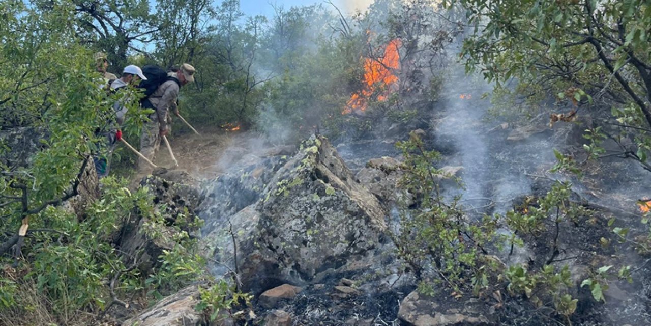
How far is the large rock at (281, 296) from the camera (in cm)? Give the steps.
Opposite edges: (258, 303), (300, 287)
Physical size: about 39.5 cm
Size in pixels = sqrt((300 - 258)^2 + (303 - 287)^2) = 45 px
Focal length: about 470 px
Depth = focal length * physical size / size in pixels = 470 * 39.5 / 45 = 412.6 cm
